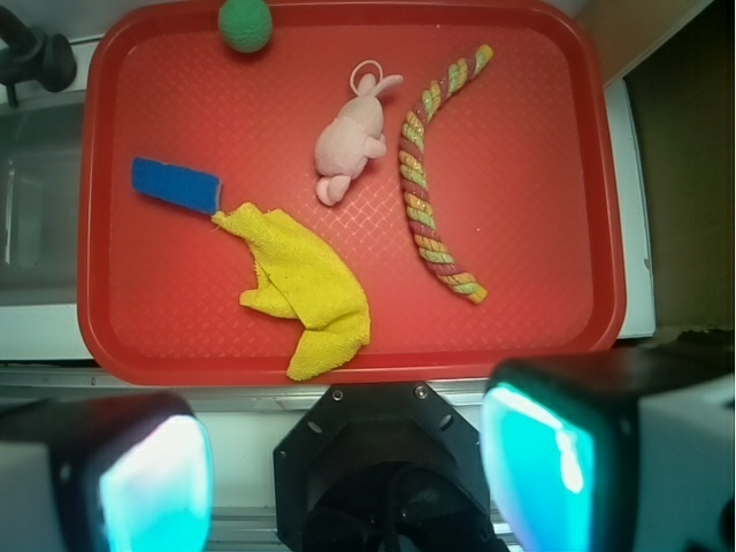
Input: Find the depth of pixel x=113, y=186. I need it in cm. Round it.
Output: ~28 centimeters.
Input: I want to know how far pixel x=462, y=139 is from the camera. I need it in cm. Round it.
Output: ~29 centimeters.
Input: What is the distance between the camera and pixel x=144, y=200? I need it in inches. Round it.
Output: ~11 inches.
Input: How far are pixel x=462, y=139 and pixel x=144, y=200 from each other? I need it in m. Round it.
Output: ~0.25 meters.
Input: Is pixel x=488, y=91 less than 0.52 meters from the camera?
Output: Yes.
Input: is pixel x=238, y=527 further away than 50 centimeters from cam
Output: No.
